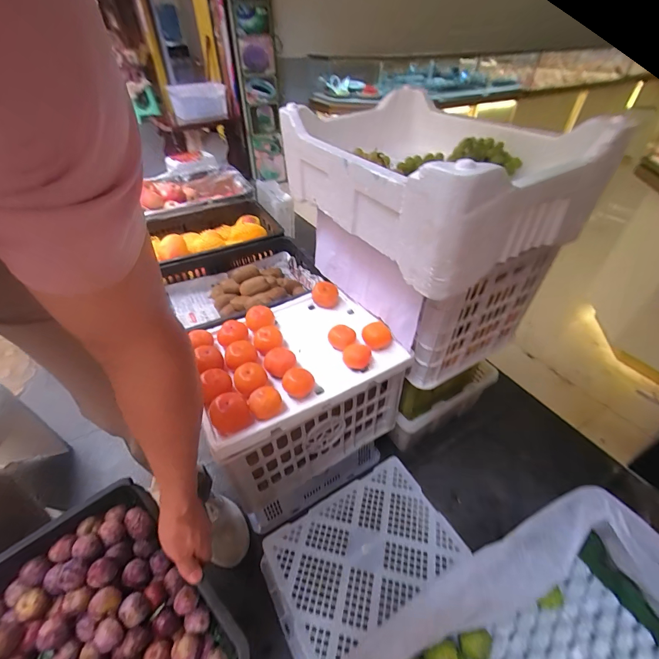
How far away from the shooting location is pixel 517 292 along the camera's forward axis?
67.7cm

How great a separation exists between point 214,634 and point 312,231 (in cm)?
233.3

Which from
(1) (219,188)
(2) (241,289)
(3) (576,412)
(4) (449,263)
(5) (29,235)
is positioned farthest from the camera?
(1) (219,188)

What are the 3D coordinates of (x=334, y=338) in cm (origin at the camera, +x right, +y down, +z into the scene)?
(1.1, 1.8, 69.9)

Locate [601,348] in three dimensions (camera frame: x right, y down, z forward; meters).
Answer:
(1.226, 0.083, 1.491)

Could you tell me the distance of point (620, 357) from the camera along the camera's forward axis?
1443mm

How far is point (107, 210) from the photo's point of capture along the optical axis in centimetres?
18.3

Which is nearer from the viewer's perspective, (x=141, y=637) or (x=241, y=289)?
(x=141, y=637)

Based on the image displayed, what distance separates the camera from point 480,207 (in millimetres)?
395

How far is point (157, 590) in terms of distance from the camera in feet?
1.601

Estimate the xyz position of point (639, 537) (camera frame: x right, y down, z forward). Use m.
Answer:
(0.389, 0.261, 0.415)

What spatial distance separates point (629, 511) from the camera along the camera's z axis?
0.429m

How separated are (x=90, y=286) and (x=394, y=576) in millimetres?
685

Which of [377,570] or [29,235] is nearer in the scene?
[29,235]

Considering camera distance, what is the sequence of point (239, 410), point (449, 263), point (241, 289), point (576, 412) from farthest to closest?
point (576, 412) → point (241, 289) → point (239, 410) → point (449, 263)

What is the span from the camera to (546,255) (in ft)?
2.111

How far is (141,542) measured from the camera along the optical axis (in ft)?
1.666

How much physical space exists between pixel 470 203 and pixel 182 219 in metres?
1.255

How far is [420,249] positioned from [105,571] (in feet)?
2.101

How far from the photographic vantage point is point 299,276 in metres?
1.069

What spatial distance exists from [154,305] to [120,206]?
0.408ft

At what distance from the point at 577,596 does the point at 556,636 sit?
0.220ft

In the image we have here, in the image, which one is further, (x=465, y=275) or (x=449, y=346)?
(x=449, y=346)
